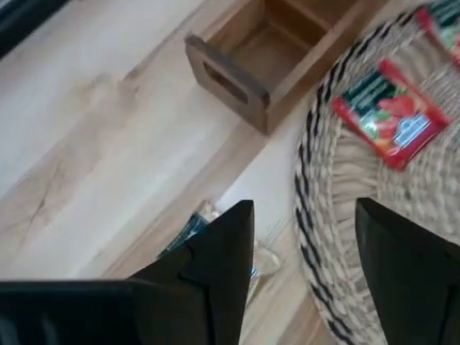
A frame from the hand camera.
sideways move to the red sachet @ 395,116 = right 86 millimetres
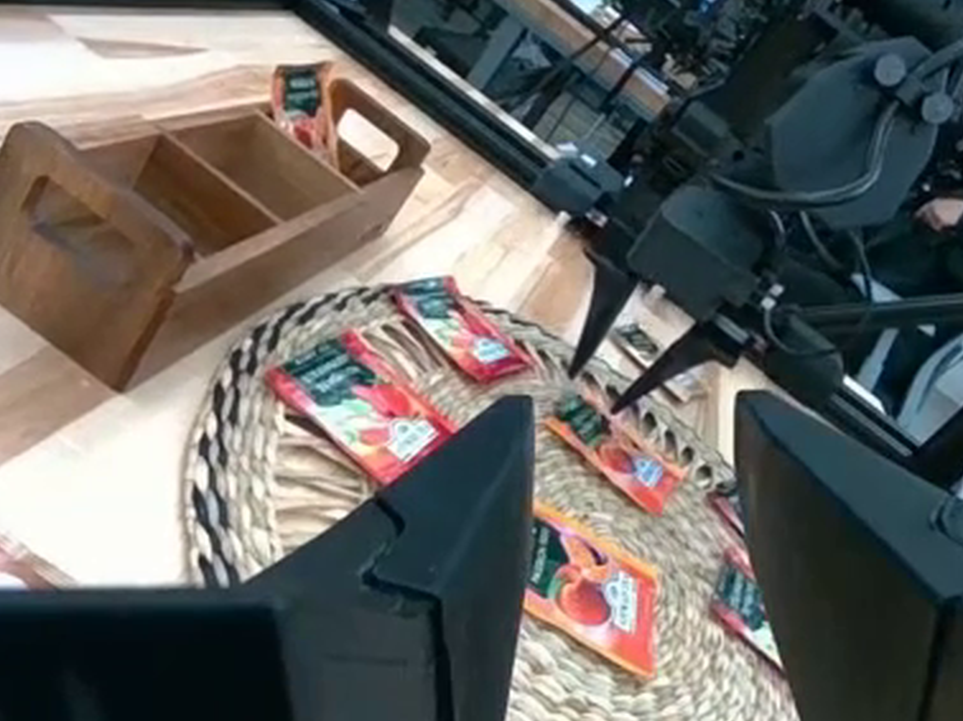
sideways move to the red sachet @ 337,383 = left 112 millimetres
